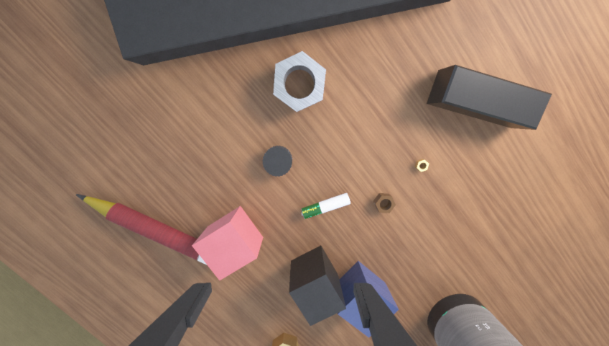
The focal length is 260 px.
Q: In the left-right direction, how far is the block at 229,244 from the fingers, in centimetres?
A: 5.2 left
Q: Which way is the cap at 277,161 from the fingertips, left or right, and how far, in centimetres?
A: 1.4 left
Q: how far left right up down to get on the cube at 347,288
I need it in centimetres.
A: 4.8 right / 8.5 down
Q: how far till the fingertips are even with the nut at 386,208
I need it in centimetres. Number only.
A: 13.3
Q: Is the battery at 325,206 further left than the gripper is? Answer yes or no.
A: no
Q: Is the nut at 386,208 on the gripper's right or left side?
A: right
